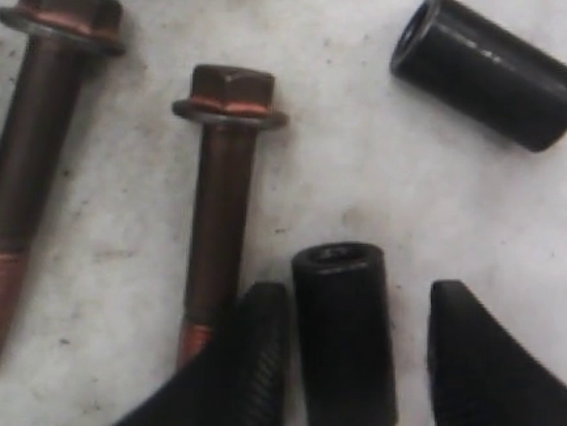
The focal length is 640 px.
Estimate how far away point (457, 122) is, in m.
0.131
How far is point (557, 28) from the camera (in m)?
0.133
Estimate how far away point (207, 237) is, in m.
0.115
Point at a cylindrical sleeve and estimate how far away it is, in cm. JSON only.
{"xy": [343, 342], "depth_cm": 11.2}
